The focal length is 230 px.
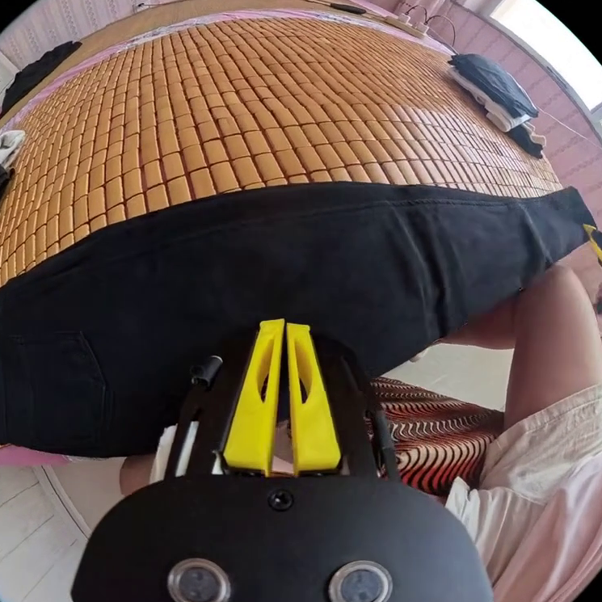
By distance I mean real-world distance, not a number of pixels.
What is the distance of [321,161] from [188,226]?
16.1cm

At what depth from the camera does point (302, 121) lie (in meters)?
0.24

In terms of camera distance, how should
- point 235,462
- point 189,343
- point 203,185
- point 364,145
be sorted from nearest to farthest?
point 235,462 < point 189,343 < point 203,185 < point 364,145

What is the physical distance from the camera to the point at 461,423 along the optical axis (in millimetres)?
282

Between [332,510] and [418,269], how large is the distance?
0.22 meters

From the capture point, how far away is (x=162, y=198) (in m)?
0.19

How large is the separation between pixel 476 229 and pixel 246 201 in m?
0.28

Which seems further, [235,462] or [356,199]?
[356,199]

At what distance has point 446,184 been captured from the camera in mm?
261

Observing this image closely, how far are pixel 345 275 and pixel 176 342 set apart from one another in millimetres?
149

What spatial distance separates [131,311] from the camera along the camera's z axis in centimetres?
15.2

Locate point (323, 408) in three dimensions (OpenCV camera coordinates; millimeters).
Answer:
(8, 37, 73)

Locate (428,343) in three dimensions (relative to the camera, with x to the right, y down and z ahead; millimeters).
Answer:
(131, 41, 210)

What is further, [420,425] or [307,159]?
[420,425]

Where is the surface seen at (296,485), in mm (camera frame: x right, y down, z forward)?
(-1, 45, 45)

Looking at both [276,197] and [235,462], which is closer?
[235,462]

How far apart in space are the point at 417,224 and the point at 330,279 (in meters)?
0.12

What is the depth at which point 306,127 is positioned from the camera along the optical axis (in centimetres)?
24.0

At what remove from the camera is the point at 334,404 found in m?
0.07

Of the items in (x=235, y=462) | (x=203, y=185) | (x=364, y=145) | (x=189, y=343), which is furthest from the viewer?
(x=364, y=145)

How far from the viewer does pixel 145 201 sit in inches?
7.44

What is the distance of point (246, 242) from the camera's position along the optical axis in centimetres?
17.8

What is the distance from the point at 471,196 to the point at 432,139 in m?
0.12
